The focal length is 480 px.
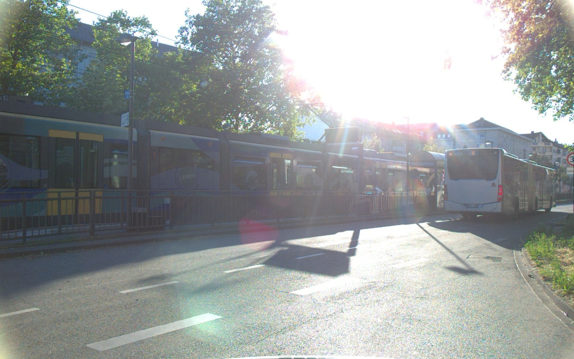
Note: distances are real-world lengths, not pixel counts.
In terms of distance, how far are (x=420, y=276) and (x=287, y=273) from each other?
2200mm

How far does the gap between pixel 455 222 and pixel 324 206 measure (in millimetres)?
5984

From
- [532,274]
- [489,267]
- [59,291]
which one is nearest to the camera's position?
[59,291]

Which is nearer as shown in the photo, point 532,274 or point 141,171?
point 532,274

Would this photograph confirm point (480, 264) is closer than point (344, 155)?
Yes

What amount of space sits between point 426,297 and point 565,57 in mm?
18216

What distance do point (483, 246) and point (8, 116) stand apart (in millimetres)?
12016

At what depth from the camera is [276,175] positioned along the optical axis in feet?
64.1

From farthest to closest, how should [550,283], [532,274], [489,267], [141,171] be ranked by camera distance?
[141,171] > [489,267] > [532,274] > [550,283]

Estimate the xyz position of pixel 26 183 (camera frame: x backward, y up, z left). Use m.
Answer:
(-11.69, -0.15, 6.43)

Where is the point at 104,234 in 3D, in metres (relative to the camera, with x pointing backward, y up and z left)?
(-11.00, -1.27, 4.26)

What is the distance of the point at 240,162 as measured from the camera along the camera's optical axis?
59.2ft

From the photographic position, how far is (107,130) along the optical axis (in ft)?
44.8

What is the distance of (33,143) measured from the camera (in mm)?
11950

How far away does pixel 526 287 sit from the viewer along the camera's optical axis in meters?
7.40

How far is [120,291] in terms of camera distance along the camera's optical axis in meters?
6.57

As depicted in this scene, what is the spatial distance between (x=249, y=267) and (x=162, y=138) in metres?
7.99

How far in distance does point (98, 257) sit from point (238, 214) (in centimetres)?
545

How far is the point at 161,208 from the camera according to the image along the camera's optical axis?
49.6ft

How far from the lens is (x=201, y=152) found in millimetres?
16419

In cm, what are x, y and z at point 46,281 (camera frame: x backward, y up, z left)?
(-700, -145, 356)

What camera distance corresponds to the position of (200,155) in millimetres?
16412

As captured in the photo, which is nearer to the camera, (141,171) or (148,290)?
(148,290)
